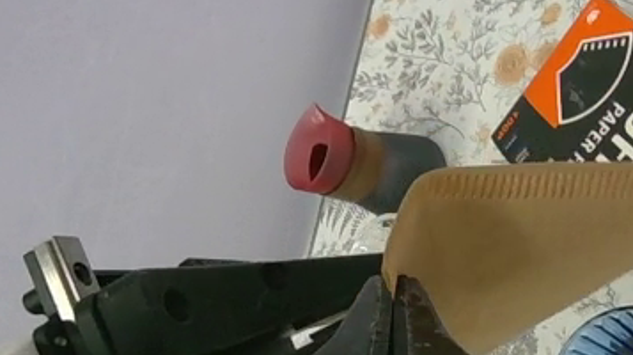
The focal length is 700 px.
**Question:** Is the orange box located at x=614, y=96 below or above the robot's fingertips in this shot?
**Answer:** Above

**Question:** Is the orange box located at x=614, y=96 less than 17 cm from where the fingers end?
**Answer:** No

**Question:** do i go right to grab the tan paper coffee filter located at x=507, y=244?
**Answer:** Yes

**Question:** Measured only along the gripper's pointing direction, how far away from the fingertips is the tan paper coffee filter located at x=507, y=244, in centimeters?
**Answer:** 1.3

